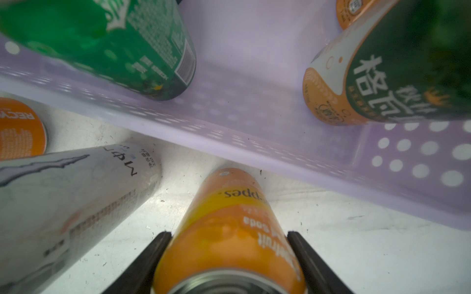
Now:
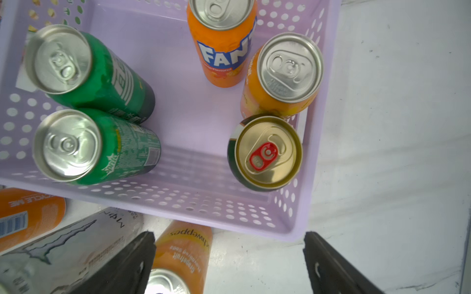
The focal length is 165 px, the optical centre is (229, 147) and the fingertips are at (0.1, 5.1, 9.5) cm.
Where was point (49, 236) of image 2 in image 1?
out of view
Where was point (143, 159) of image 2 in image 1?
[177, 54]
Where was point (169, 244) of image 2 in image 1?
[237, 214]
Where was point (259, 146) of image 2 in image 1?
out of view
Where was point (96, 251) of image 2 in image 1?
[87, 208]
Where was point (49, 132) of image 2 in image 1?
out of view
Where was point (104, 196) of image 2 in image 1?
[106, 107]
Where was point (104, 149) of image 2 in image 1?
out of view
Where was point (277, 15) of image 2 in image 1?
out of view
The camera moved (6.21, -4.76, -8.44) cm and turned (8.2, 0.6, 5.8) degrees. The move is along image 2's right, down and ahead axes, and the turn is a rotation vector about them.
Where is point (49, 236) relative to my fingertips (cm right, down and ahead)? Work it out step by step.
Same point in image 1: out of view, so can't triangulate
Estimated depth ≈ 14.2 cm
Right of the camera ≈ -15.6 cm
Down from the camera ≈ 7.2 cm
From the fingertips = (right, down, depth) − fingertips = (-15.6, 7.2, 14.2) − (0.1, 5.1, 9.5) = (-15.7, 2.1, 4.7) cm
Between the fingers? no
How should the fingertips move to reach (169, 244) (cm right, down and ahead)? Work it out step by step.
Same point in image 1: (237, 214)
Lens distortion: small
With the camera's turn undone = (237, 214) rotated by (-8.2, -0.6, -5.8) degrees = (244, 242)
Parallax in x = 244 − 169 = 75 px
Pixels from centre = 244 − 229 = 15 px
Depth = (focal length × move right − pixels from centre × move ahead) / parallax = (165 × 6.21 − 15 × (-8.44)) / 75 = (1024.65 − (-126.6)) / 75 = 1151.25 / 75 = 15.3 cm
Right of the camera ≈ -5.6 cm
Down from the camera ≈ 8.5 cm
From the fingertips = (right, down, depth) − fingertips = (-5.6, 8.5, 15.3) − (0.1, 5.1, 9.5) = (-5.7, 3.4, 5.8) cm
Between the fingers? no
